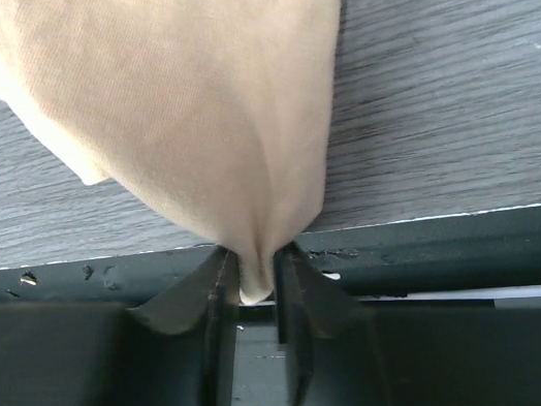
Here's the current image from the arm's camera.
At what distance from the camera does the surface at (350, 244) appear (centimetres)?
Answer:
15.5 centimetres
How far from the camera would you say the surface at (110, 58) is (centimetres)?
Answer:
11.2 centimetres
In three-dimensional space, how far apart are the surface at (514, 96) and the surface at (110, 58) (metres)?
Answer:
0.107 metres
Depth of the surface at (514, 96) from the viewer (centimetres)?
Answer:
10.1 centimetres
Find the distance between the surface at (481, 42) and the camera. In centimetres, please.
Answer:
9.7 centimetres
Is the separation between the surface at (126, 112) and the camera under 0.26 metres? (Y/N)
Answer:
Y
